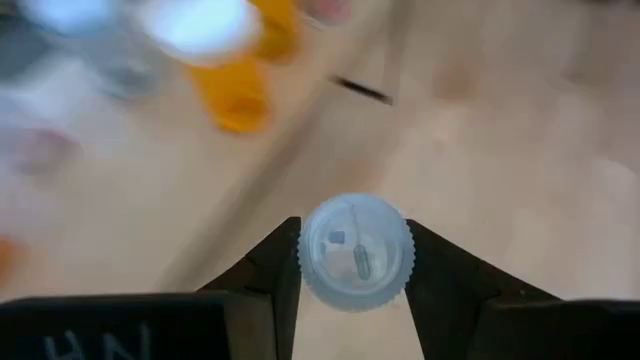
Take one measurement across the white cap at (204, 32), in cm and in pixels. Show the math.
Real size ≈ 5.2 cm
Edges: (147, 32), (259, 32)
Size in pixels = 259 − 147 = 112 px
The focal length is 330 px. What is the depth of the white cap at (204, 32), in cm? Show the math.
Depth = focal length × real size ÷ size in pixels = 330 × 5.2 ÷ 112 = 15.3 cm
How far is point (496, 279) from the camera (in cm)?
6.6
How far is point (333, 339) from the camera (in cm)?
27.1
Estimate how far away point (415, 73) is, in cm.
42.4
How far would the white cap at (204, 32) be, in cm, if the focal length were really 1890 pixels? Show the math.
Depth = focal length × real size ÷ size in pixels = 1890 × 5.2 ÷ 112 = 87.8 cm
